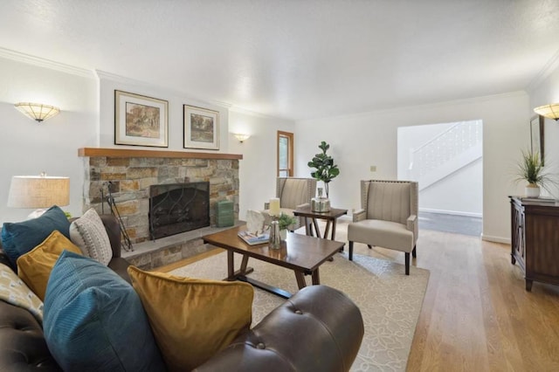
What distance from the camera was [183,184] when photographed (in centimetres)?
377

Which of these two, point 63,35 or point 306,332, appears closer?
point 306,332

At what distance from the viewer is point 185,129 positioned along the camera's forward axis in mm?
3908

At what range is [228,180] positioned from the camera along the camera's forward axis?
4.42m

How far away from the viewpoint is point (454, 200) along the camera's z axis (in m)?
6.46

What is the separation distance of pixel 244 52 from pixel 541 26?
8.00ft

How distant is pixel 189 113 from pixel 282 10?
2584 millimetres

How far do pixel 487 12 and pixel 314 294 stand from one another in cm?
230

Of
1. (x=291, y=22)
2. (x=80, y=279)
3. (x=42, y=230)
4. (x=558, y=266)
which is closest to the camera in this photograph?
(x=80, y=279)

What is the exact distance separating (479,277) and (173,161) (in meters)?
4.02

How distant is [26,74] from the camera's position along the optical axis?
2.60 m

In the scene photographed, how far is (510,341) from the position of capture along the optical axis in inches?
69.7

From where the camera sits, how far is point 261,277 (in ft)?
9.11

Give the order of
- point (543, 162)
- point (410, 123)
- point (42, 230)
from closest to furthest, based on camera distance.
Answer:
point (42, 230), point (543, 162), point (410, 123)

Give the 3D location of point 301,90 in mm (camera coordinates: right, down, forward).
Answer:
(322, -1385, 3701)

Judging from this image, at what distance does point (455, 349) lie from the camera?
171 cm

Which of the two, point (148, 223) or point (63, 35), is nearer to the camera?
point (63, 35)

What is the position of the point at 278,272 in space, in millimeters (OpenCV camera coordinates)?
(-15, 976, 2900)

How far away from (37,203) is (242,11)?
220cm

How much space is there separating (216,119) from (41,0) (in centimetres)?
271

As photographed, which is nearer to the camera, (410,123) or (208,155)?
(208,155)

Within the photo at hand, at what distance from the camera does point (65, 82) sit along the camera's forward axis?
9.35 ft

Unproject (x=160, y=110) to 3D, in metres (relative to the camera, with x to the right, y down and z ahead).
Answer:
(-1.68, -1.06, 3.59)
